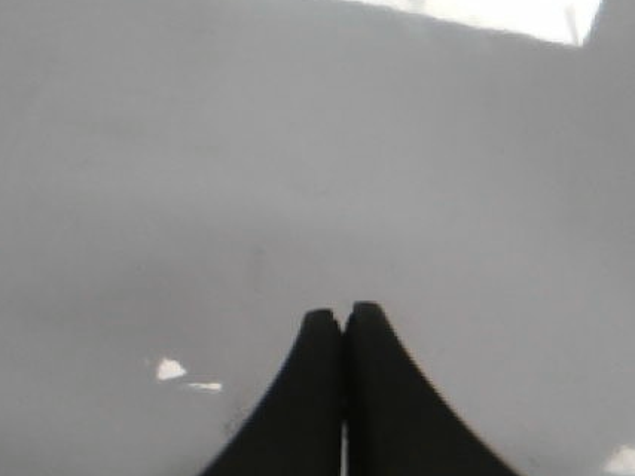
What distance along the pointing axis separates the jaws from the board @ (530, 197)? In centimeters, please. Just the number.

9.2

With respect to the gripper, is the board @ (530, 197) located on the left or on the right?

right

